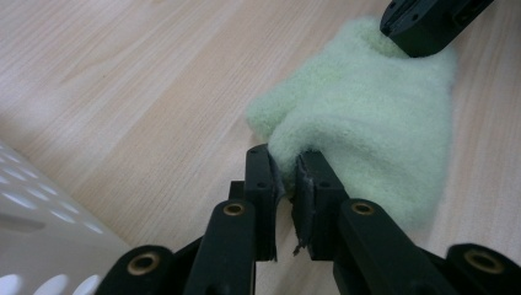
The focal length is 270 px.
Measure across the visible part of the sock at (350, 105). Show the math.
Physical size ≈ 6.5 cm
Edge pixels: (288, 79), (450, 149)
Size in the image = √((450 − 288)² + (149 − 79)²) = 176 px
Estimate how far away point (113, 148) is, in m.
0.14
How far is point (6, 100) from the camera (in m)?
0.17
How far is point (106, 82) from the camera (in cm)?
16.5
